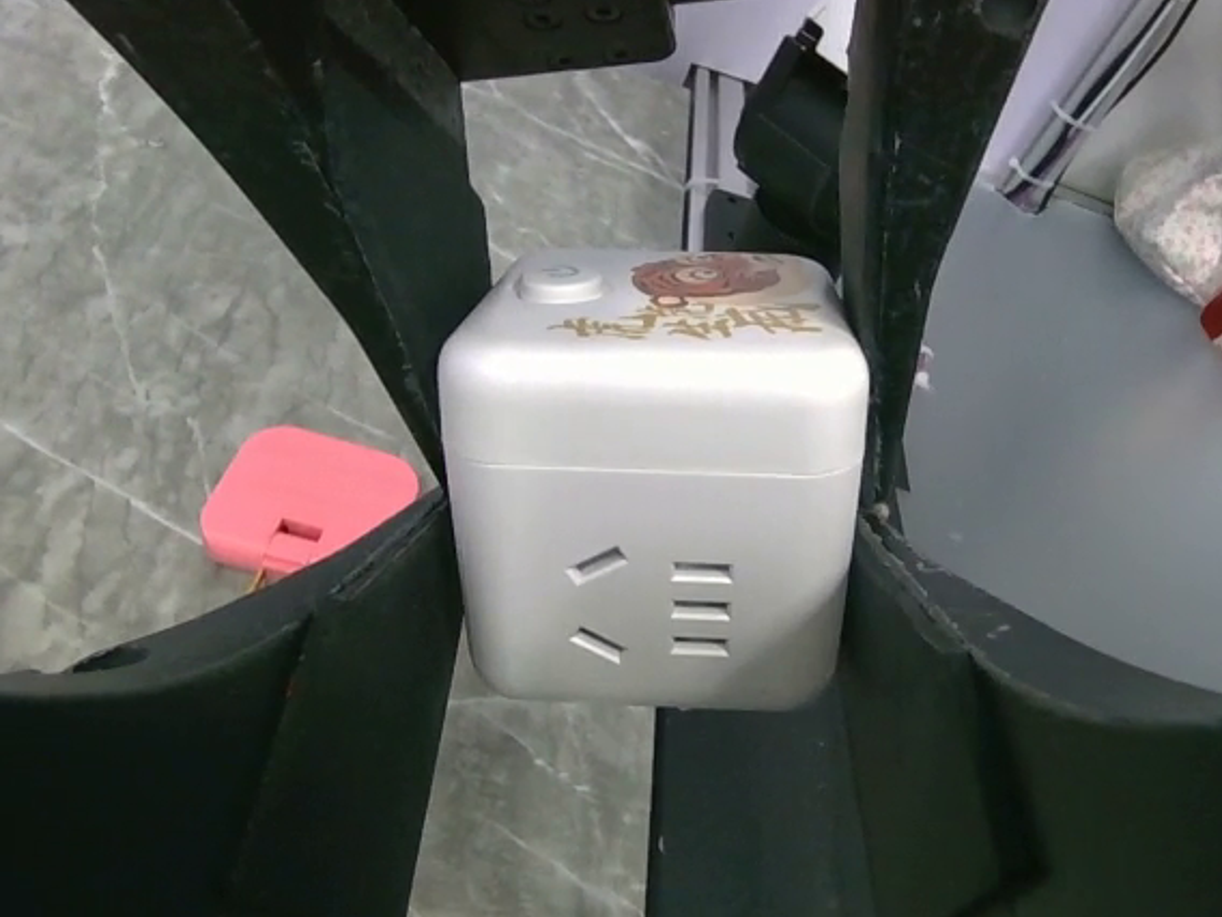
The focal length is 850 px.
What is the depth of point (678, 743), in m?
0.299
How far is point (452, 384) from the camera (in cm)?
10.7
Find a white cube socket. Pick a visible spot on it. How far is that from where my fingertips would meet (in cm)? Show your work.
Where the fingertips would meet: at (652, 512), depth ≈ 14.9 cm
White cube socket: at (652, 407), depth ≈ 10.5 cm
Ahead = object depth − fingertip depth = 10.5 − 14.9 = -4.4 cm
Right of the fingertips ≈ 0.2 cm
Down from the fingertips ≈ -1.8 cm
Straight-line distance = √(ahead² + right² + down²) = √((-4.4)² + 0.2² + (-1.8)²) = 4.8 cm
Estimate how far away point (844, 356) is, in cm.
10.6
